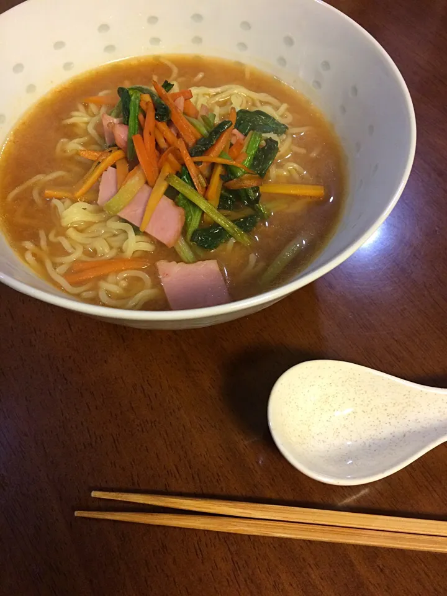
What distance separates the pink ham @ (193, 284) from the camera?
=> Depth: 282 millimeters.
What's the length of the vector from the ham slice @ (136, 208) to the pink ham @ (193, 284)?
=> Around 46 millimeters.
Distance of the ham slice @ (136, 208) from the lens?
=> Its depth is about 297 millimeters.
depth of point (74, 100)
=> Roughly 356 millimeters.
